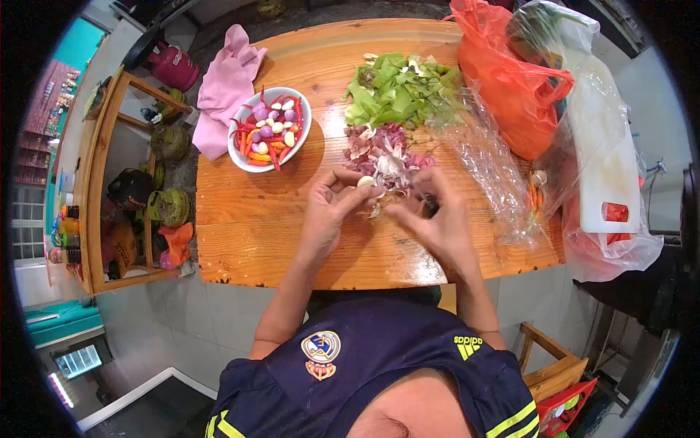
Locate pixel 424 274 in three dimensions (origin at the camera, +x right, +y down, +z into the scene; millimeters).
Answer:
(115, 90, 351)

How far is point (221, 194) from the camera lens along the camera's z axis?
0.396 meters

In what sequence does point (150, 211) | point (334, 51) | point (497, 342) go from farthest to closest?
1. point (150, 211)
2. point (334, 51)
3. point (497, 342)

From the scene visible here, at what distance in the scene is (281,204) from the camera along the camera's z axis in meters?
0.381

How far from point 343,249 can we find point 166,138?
4.609ft

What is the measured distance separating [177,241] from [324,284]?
126.7 centimetres

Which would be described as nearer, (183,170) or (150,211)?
(150,211)

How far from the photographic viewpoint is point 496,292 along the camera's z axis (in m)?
1.023

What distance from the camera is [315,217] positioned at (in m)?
0.272

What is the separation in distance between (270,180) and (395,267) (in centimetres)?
26.9

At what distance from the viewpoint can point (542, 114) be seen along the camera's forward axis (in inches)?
9.13

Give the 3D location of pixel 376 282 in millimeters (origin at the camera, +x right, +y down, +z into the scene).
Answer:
(35, 103, 360)

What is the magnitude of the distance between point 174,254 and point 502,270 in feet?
4.997

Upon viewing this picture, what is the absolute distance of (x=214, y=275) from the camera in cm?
38.8

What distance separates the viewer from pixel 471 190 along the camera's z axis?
0.346 m

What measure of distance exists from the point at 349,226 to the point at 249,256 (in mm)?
198

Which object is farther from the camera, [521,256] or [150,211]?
[150,211]

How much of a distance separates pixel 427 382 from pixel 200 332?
67.18 inches

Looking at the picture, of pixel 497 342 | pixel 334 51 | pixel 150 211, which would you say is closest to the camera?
pixel 497 342

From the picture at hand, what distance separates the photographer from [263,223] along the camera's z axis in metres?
0.385

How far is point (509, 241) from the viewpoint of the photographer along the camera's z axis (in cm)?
33.4

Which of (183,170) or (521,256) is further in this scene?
(183,170)

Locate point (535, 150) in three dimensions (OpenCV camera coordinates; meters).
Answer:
(0.333, -0.128, 0.297)
